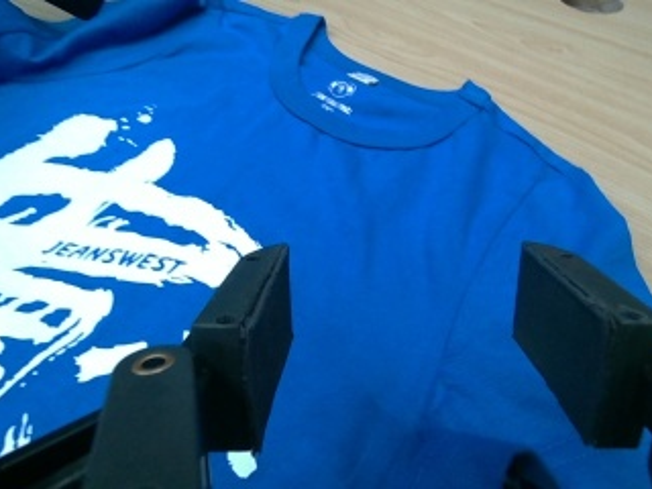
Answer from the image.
Give a pixel on the T-shirt, and its distance along the optical axis in inches. -> (390,204), 8 inches
What's the camera's distance to the spot at (604,255)? -> 7 inches
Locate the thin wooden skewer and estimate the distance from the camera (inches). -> Not in view
How much more depth does the spot at (267,78) have than the spot at (267,316)? -> 7 inches
